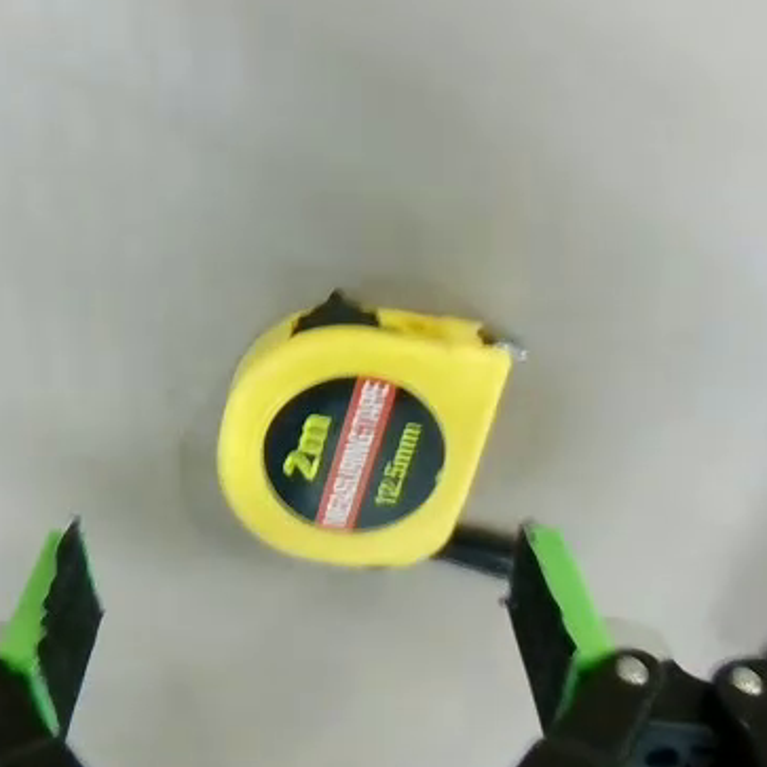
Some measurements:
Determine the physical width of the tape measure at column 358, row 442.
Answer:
roughly 0.055 metres
